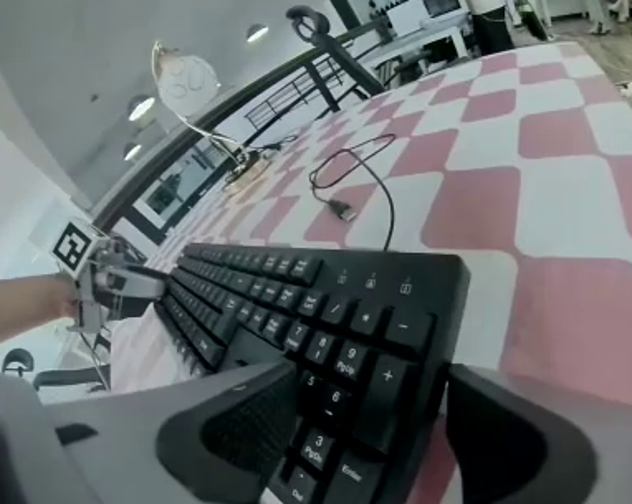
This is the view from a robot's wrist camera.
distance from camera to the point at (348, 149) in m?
0.405 metres
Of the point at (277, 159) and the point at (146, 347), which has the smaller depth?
the point at (146, 347)
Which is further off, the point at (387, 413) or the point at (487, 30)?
the point at (487, 30)
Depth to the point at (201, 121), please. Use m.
1.161 metres
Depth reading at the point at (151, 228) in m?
1.149 metres
